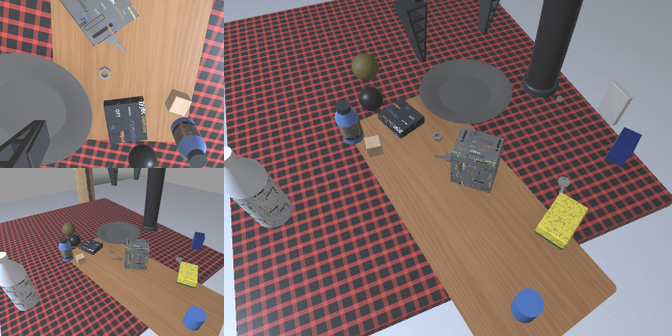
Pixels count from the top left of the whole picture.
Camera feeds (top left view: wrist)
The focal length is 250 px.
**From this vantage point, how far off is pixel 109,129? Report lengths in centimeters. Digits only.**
46.5

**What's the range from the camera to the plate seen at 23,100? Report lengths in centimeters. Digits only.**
46.0

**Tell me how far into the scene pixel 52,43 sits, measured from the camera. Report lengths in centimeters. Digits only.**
42.3

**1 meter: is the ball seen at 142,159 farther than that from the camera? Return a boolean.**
False

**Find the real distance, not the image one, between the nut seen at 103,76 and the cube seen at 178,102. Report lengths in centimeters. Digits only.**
13.8

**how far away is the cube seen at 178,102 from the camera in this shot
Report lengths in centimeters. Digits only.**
43.2

